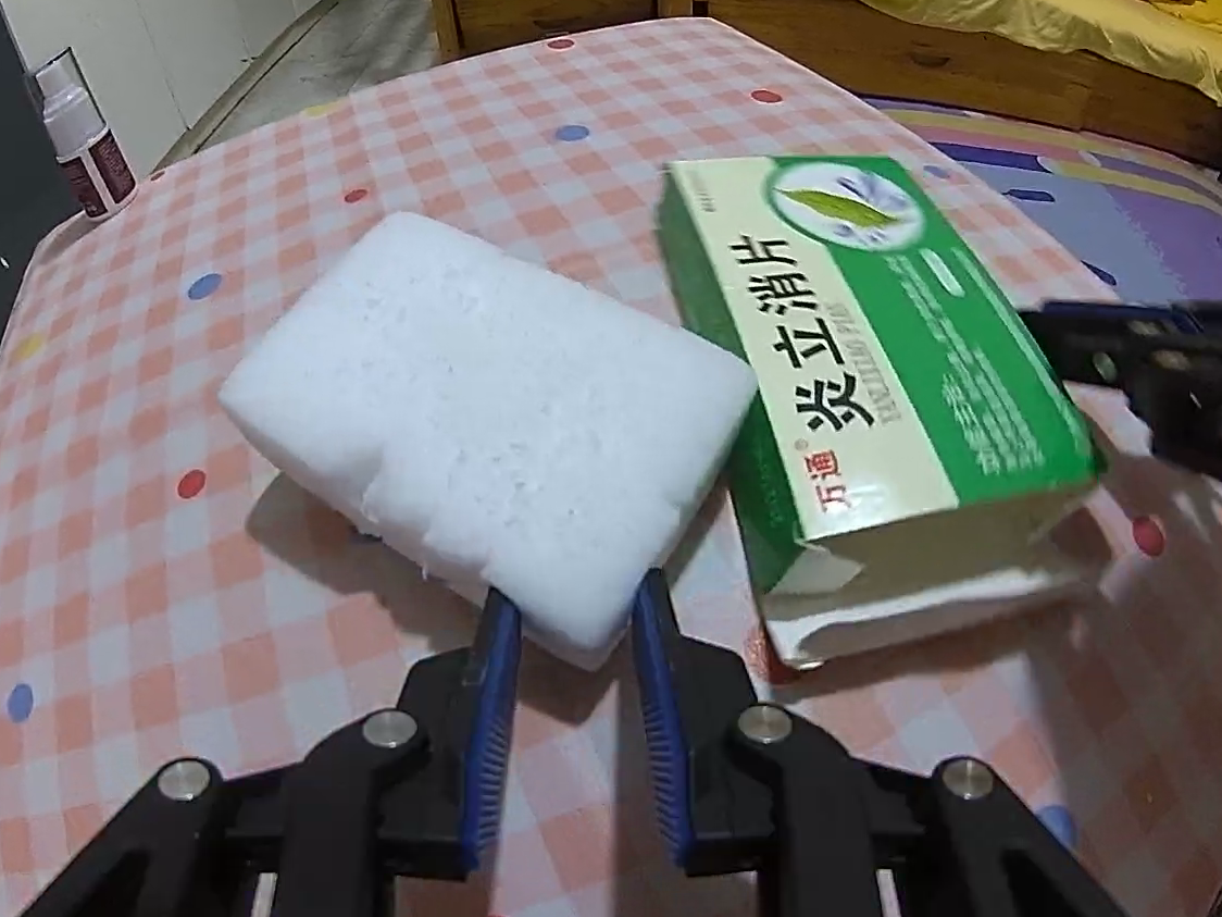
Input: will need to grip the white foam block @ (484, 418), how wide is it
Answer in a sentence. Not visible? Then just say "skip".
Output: My estimate is 6.9 cm.
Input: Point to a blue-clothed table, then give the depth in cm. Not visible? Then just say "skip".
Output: skip
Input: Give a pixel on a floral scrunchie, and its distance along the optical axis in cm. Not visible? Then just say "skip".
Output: skip
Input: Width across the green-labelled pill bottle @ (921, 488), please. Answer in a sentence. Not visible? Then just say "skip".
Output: skip
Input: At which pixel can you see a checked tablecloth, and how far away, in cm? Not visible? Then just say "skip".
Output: (162, 579), 15.0 cm
